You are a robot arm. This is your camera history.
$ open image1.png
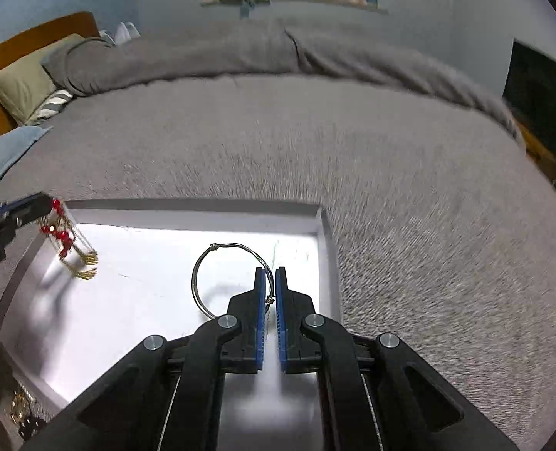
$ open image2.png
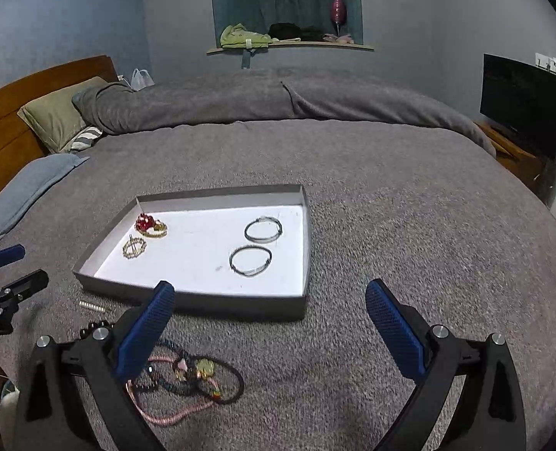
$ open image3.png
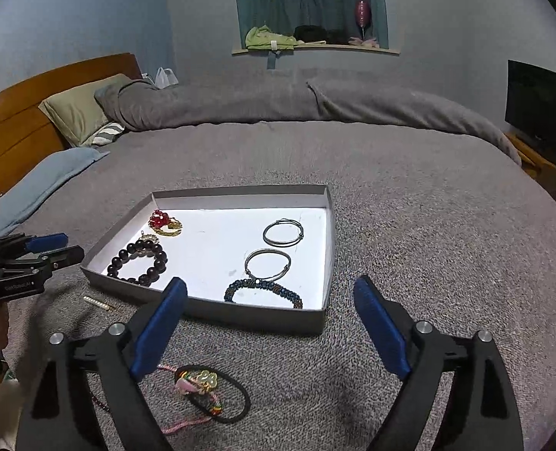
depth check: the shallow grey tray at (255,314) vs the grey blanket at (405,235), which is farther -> That would be the grey blanket.
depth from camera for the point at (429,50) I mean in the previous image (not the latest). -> Roughly 1545 mm.
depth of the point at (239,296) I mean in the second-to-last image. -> 188 mm from the camera.
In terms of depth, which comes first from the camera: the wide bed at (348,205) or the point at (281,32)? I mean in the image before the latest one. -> The wide bed at (348,205) sits closer.
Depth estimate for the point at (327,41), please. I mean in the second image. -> Maybe 1839 mm.
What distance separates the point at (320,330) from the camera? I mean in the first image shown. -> The depth is 77 mm.
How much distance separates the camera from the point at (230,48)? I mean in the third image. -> 1822 mm.
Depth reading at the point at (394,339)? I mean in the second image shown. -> The depth is 79 mm.
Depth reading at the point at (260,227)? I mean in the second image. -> Approximately 315 mm.
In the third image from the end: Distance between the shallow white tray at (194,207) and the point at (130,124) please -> About 347 mm, straight-line.
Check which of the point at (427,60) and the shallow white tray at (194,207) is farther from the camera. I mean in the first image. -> The point at (427,60), by depth.
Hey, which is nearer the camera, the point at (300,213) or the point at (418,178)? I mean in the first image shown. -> The point at (300,213).
